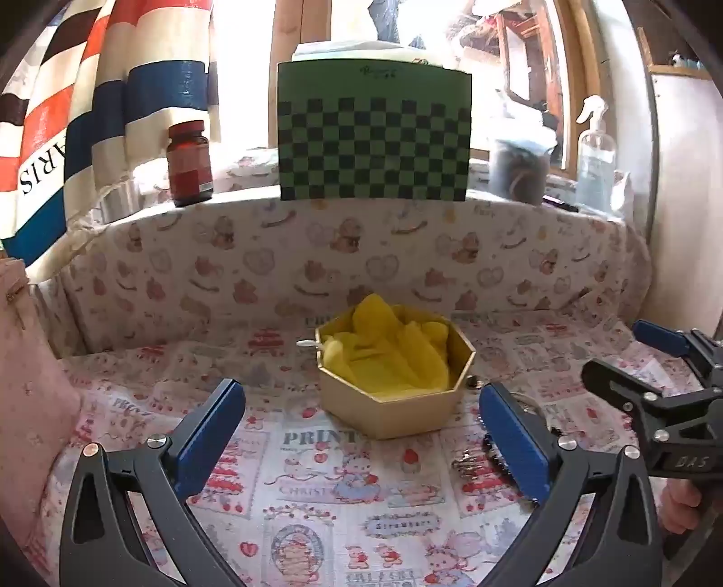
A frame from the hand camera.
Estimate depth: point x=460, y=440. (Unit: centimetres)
~17.4 centimetres

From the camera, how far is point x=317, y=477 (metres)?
~0.146 metres

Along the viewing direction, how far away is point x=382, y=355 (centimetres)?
~24.5 centimetres

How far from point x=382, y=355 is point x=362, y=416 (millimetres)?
~79 millimetres

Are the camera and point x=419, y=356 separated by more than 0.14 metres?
Yes

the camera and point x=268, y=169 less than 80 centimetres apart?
Yes

